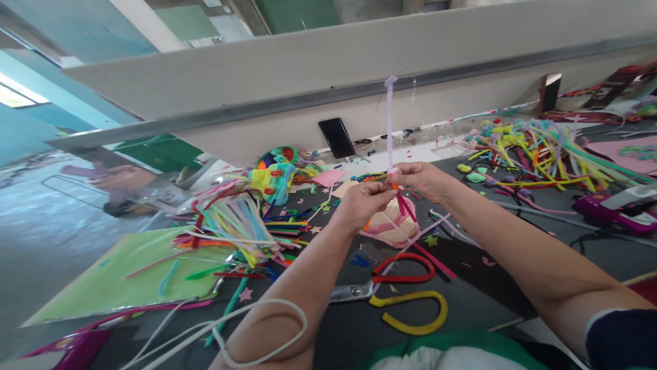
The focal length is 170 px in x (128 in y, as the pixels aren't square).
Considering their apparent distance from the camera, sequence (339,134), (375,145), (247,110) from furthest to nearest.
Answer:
(375,145) → (339,134) → (247,110)

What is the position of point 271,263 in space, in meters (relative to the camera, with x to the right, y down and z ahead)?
(-0.106, 0.207, 0.395)

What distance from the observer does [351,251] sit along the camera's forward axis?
35.0 cm

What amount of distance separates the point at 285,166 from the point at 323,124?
211mm

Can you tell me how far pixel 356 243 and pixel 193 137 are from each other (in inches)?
23.16

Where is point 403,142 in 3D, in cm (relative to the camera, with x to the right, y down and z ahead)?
(28.3, -21.9, 60.8)

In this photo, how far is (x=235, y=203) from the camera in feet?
1.946

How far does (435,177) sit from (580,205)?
0.359 meters

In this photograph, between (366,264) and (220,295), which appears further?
(220,295)

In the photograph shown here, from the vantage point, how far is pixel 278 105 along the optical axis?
0.488 m

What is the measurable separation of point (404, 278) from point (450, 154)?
18.78 inches

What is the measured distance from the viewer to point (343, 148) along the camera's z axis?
0.592m

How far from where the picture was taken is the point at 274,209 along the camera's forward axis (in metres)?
0.540

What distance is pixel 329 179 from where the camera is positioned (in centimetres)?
56.2

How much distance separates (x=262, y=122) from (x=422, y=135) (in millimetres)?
519

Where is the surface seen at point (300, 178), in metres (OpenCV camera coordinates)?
(-0.079, -0.027, 0.581)

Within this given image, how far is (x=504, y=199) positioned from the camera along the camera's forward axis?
0.298 metres

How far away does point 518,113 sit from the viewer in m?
0.511

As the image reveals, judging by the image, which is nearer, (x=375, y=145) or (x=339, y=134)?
(x=339, y=134)

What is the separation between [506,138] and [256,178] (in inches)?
30.12

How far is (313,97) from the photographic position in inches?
18.33

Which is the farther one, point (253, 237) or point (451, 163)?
point (451, 163)

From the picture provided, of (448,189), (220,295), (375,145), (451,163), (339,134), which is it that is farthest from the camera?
(375,145)
